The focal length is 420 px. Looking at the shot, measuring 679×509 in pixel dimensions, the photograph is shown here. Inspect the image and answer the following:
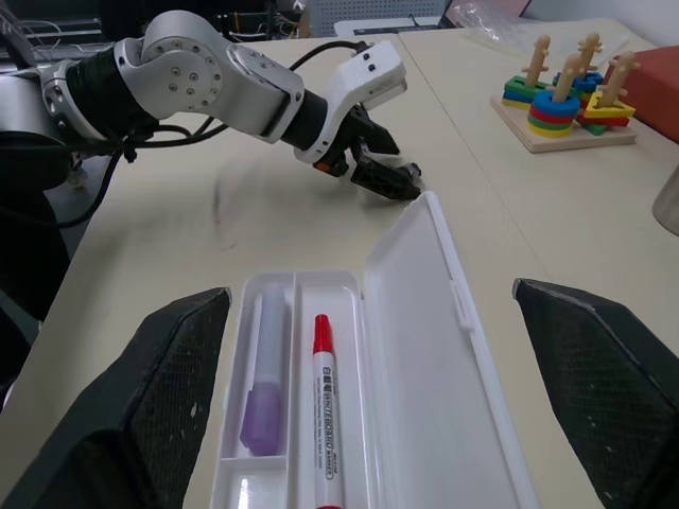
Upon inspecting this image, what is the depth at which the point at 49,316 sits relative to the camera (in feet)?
1.044

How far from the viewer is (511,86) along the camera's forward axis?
512 mm

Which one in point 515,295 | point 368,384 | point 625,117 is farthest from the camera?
point 625,117

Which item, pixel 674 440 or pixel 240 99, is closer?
pixel 674 440

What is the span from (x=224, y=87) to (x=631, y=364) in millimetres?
318

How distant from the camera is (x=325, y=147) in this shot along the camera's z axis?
14.36 inches

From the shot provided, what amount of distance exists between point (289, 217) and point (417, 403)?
0.224m

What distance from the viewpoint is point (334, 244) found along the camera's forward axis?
1.198 ft

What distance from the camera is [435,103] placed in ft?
1.799

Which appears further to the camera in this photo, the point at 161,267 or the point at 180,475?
the point at 161,267

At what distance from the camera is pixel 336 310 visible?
31.3cm

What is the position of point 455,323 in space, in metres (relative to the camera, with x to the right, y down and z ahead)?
(0.059, 0.033, 0.201)

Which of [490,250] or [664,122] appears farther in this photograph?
[664,122]

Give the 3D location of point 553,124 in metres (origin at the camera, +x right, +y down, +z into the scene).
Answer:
(0.242, -0.145, 0.456)

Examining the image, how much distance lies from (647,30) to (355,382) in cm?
81.1

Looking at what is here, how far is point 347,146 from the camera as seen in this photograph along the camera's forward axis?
381 millimetres

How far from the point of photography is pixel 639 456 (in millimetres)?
62

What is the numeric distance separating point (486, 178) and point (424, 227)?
20.8 centimetres

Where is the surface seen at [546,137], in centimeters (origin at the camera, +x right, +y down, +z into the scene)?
(23.8, -13.3, 46.3)

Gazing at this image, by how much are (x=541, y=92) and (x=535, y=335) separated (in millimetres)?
478

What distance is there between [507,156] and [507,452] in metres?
0.380

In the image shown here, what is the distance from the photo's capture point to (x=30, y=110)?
291mm

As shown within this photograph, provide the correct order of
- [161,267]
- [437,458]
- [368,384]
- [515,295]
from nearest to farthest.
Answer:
[515,295] → [437,458] → [368,384] → [161,267]
